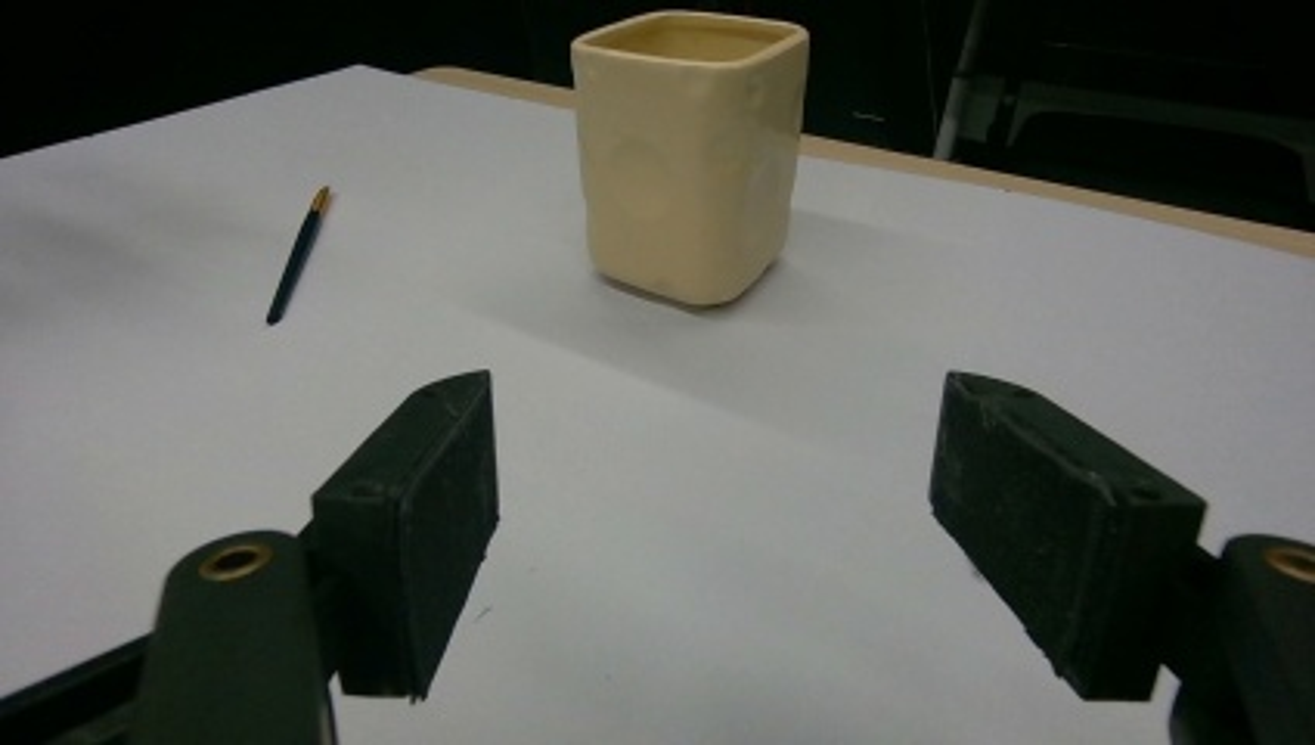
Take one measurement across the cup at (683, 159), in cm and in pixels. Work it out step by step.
Actual size ≈ 9.5 cm
Opposite edges: (581, 159), (795, 159)
Size in the image = 795 − 581 = 214 px
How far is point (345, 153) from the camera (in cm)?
47.9
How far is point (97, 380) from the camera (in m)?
0.282
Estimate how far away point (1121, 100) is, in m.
1.158
